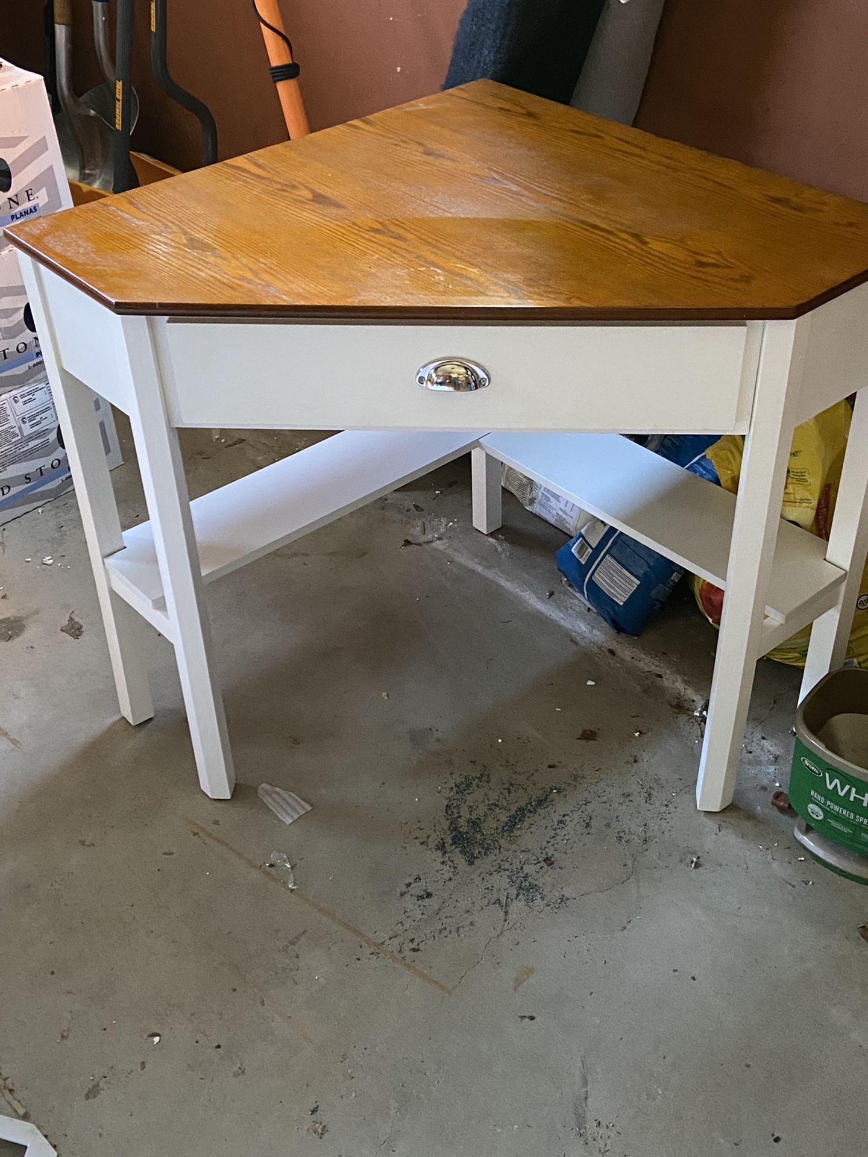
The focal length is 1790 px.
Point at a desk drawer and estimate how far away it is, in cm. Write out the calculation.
Location: (509, 362)
Edges: (162, 372), (754, 376)
Apparent size = sqrt((754 - 162)^2 + (376 - 372)^2) = 592 px
Real size: about 64.9 cm
Distance from the camera = focal length * real size / apparent size = 1790 * 64.9 / 592 = 196.2 cm
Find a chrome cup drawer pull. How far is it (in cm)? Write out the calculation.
Location: (452, 375)
Edges: (417, 375), (490, 376)
Apparent size = sqrt((490 - 417)^2 + (376 - 375)^2) = 73 px
Real size: about 7.9 cm
Distance from the camera = focal length * real size / apparent size = 1790 * 7.9 / 73 = 193.7 cm
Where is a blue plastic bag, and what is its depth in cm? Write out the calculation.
Location: (628, 559)
Edges: (598, 612), (695, 434)
Apparent size = sqrt((695 - 598)^2 + (612 - 434)^2) = 203 px
Real size: about 29.8 cm
Distance from the camera = focal length * real size / apparent size = 1790 * 29.8 / 203 = 262.8 cm
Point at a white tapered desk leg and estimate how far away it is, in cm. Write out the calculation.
Location: (749, 558)
Edges: (710, 808), (787, 322)
Apparent size = sqrt((787 - 710)^2 + (808 - 322)^2) = 492 px
Real size: about 57.6 cm
Distance from the camera = focal length * real size / apparent size = 1790 * 57.6 / 492 = 209.6 cm
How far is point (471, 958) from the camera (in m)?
2.170
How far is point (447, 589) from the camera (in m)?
2.739
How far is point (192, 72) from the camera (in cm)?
335.4
